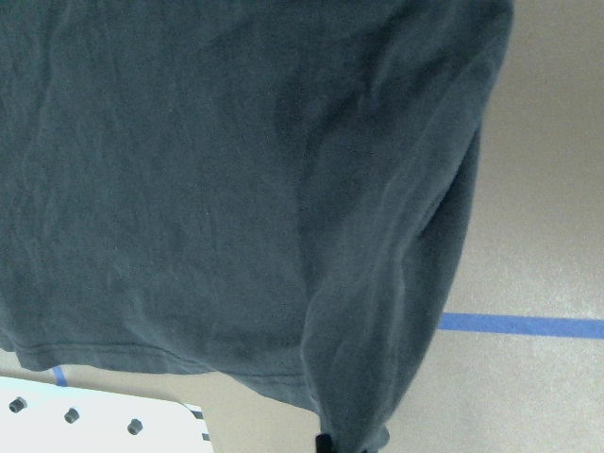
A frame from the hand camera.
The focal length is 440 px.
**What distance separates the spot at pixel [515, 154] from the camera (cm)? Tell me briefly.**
Roughly 18.8 cm from the viewpoint.

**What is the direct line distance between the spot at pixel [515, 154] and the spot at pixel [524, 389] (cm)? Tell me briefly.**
About 12.2 cm apart.

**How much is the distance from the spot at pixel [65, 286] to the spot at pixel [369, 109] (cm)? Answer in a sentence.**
It's about 24.1 cm.

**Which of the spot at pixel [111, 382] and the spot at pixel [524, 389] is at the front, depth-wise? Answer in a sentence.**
The spot at pixel [524, 389] is closer.

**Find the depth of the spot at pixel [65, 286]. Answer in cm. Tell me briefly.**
Roughly 30.2 cm from the viewpoint.

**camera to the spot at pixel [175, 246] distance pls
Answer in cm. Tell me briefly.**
Roughly 25.9 cm.

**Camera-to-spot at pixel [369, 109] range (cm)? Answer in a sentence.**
It's about 19.7 cm away.

